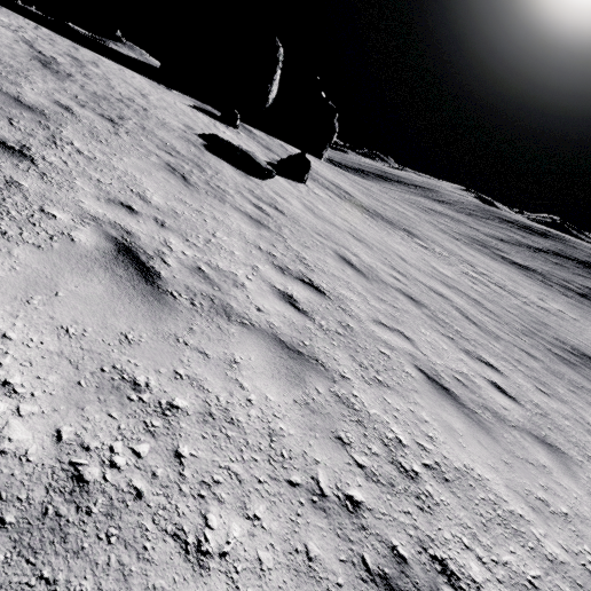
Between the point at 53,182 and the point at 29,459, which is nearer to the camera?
the point at 29,459

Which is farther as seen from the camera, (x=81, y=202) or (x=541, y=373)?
(x=541, y=373)

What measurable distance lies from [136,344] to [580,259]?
59.7 meters

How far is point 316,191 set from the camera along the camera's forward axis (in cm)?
1766

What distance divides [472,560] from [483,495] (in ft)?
2.95

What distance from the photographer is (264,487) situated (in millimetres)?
2227

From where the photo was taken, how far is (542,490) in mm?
4124

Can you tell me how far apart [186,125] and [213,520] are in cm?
1338

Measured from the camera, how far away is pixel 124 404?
7.09 feet

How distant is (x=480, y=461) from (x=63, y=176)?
5.63 m

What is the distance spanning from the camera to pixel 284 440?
2.64 m

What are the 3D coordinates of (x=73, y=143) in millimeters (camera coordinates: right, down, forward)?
(-3346, -2299, 5348)

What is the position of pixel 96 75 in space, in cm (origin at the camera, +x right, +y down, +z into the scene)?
(-666, -740, 1175)

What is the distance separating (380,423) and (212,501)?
6.42 ft

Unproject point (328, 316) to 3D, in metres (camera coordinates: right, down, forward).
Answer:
(0.44, 0.28, 5.03)

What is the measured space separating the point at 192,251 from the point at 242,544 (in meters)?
3.24

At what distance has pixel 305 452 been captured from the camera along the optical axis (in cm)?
265

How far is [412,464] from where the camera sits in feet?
10.6

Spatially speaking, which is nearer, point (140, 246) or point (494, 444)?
point (140, 246)

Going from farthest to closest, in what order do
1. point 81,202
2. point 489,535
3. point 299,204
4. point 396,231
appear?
1. point 396,231
2. point 299,204
3. point 81,202
4. point 489,535

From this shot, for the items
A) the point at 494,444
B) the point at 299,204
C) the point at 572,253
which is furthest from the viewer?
the point at 572,253

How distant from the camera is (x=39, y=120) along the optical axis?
17.7 feet

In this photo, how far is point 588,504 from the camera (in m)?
4.41
